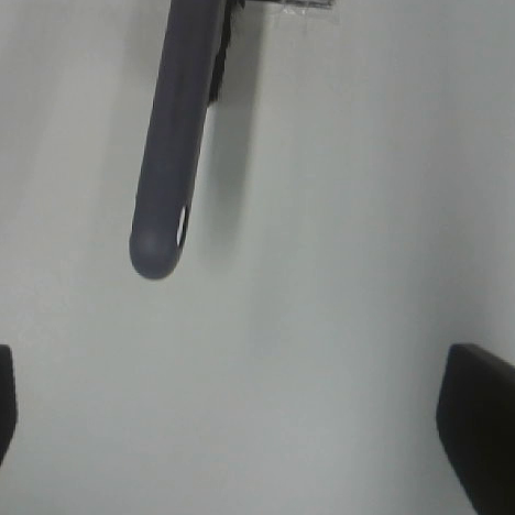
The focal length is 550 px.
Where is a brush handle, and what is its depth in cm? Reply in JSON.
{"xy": [195, 25], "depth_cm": 28.9}
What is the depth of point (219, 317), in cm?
39.9
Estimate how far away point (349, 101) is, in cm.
42.1
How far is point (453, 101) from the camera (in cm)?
42.5
